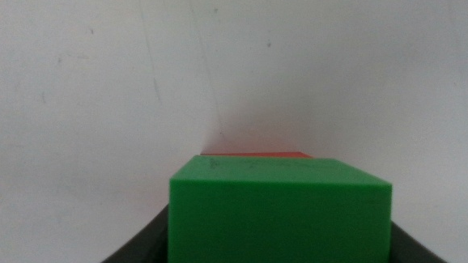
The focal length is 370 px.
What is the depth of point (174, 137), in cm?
17.6
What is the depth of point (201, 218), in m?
0.086
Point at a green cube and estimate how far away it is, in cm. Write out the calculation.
Position in the image: (280, 219)
Edges: (169, 218), (389, 223)
Size in the image = √((389 - 169)² + (223 - 218)²) = 220 px
True size ≈ 5.3 cm
Depth = focal length · true size / size in the image = 370 · 5.3 / 220 = 8.9 cm
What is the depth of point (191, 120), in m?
0.177
